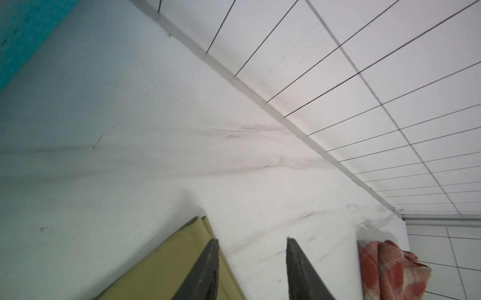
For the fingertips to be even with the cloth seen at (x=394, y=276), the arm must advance 0.13 metres.
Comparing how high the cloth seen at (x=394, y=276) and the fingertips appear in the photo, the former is lower.
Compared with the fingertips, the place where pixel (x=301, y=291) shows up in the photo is lower.
